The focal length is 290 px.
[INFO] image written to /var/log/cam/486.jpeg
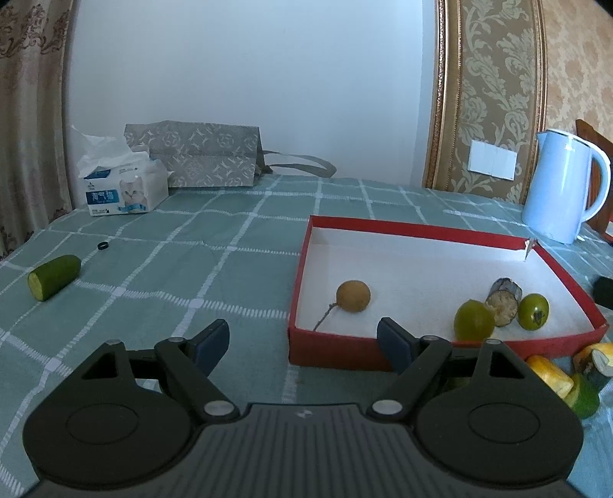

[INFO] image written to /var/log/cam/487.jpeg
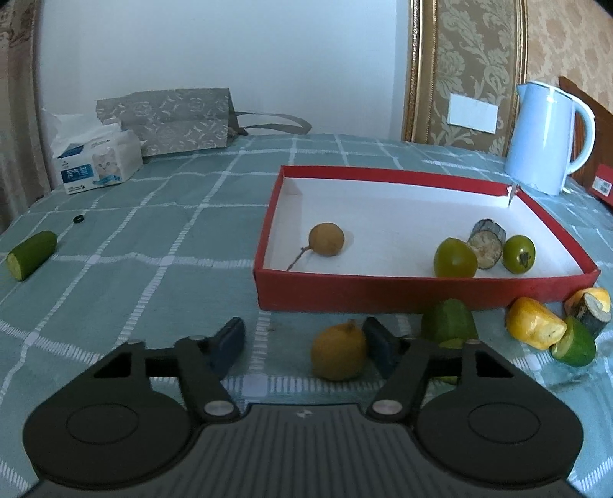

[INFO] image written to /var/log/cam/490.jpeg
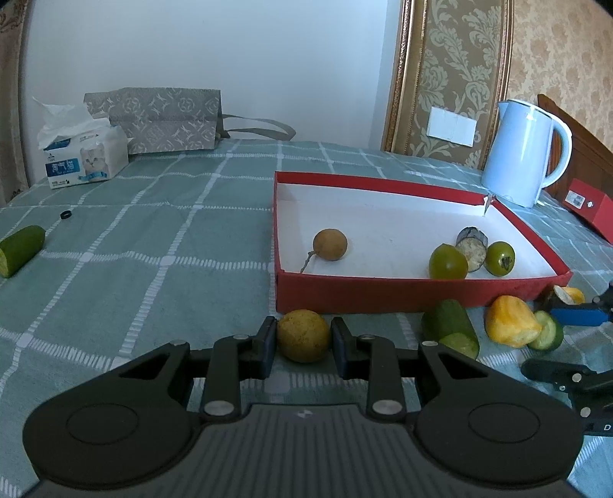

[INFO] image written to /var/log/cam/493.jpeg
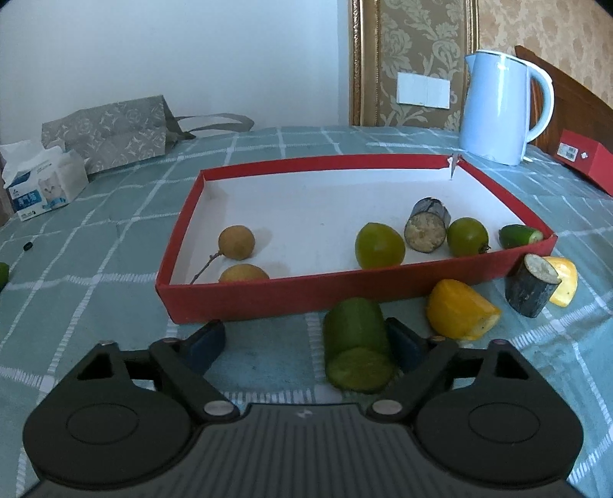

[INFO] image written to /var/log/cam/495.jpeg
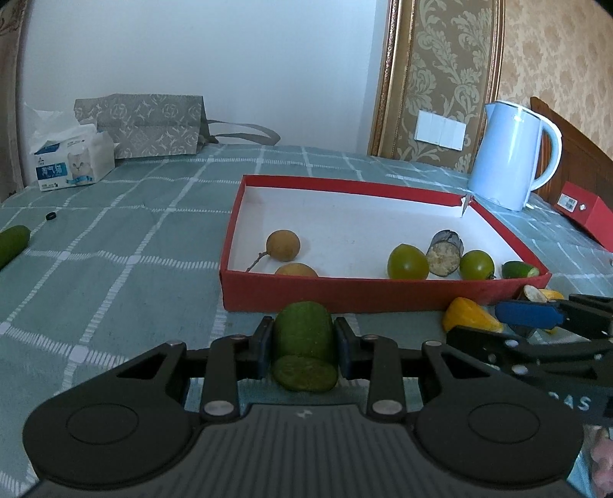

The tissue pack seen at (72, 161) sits thirty-two centimetres from the camera.
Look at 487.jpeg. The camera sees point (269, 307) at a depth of eighteen centimetres.
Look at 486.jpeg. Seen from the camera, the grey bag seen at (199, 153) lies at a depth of forty-nine centimetres.
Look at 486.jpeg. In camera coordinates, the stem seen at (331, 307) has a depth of twenty-two centimetres.
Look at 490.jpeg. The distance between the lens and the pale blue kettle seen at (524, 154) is forty-six centimetres.
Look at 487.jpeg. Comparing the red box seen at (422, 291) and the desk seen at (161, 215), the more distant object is the desk.
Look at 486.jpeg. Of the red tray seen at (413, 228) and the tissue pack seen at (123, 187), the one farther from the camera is the tissue pack.
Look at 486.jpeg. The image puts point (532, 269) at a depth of thirty centimetres.
